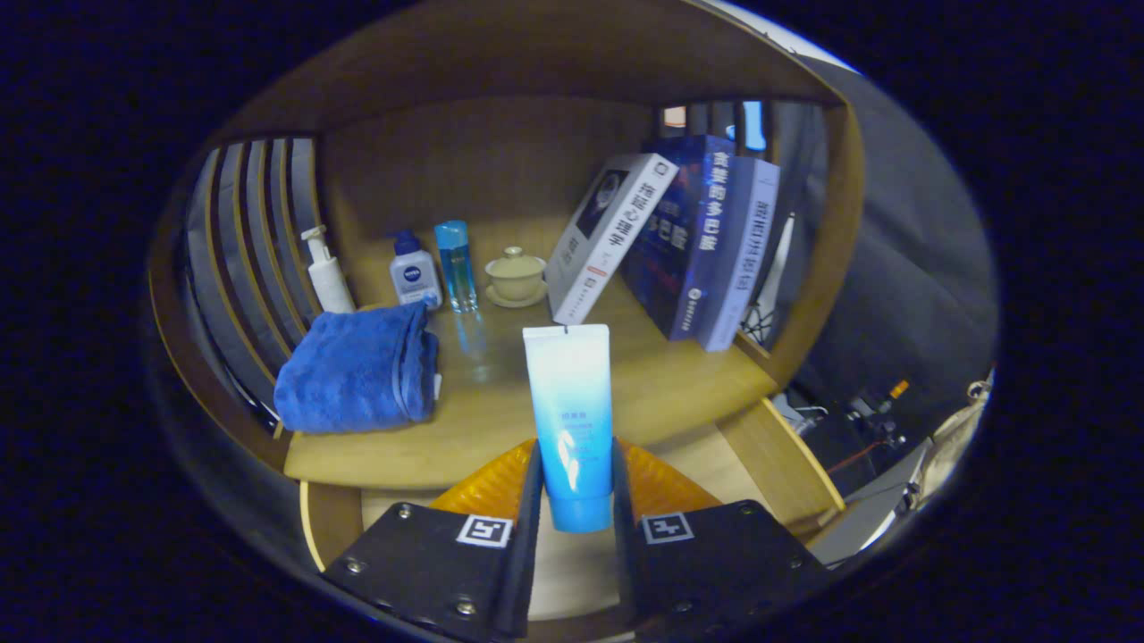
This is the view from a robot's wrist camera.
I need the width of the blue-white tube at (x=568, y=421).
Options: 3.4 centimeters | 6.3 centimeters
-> 3.4 centimeters
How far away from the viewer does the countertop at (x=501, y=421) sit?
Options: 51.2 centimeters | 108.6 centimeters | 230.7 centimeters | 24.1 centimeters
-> 24.1 centimeters
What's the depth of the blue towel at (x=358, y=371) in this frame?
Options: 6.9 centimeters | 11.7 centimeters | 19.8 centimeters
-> 19.8 centimeters
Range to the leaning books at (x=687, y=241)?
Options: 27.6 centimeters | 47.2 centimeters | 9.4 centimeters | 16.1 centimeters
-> 27.6 centimeters
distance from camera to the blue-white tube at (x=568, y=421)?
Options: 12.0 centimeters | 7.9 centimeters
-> 12.0 centimeters
